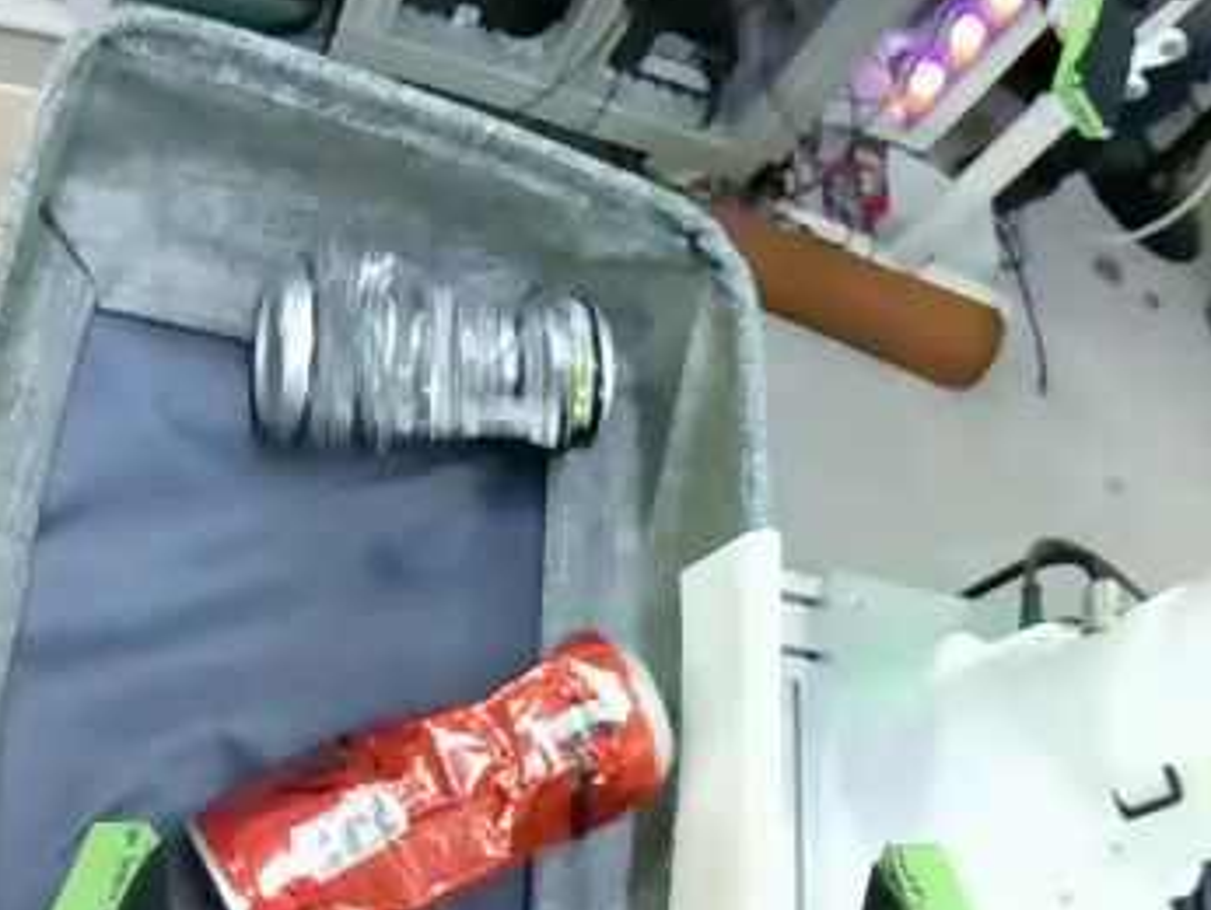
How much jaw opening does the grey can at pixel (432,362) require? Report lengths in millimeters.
55 mm.
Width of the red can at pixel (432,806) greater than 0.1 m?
Nope.
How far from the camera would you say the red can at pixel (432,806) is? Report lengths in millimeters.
326 mm.
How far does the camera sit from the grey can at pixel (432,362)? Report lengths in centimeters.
41.7 cm.
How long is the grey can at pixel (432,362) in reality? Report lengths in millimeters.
125 mm.
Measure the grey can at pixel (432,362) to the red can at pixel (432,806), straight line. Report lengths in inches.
6.2 in.
